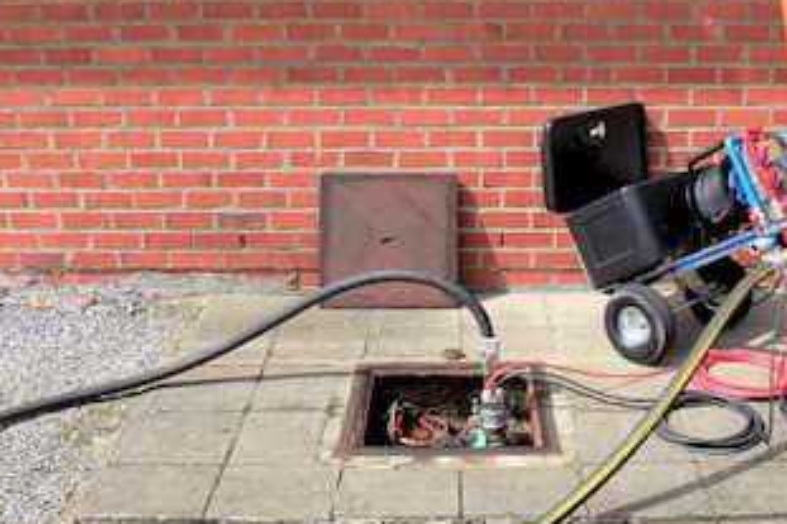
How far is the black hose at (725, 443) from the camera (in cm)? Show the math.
Edges: (665, 415), (765, 437)
Real size ≈ 35.5 cm
Size in pixels = √((765 − 665)² + (437 − 415)²) = 102 px
Focal length ≈ 1210 px
Distance from the camera = focal length × real size ÷ size in pixels = 1210 × 35.5 ÷ 102 = 421.1 cm
